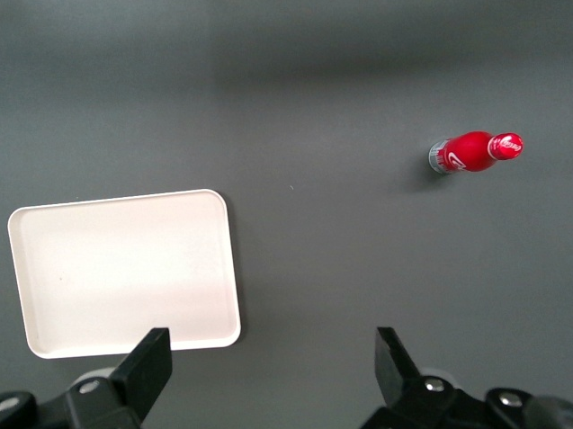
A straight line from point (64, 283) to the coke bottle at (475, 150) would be 658 mm long.
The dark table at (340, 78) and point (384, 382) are 501 mm apart.
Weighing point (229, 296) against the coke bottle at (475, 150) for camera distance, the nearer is the coke bottle at (475, 150).
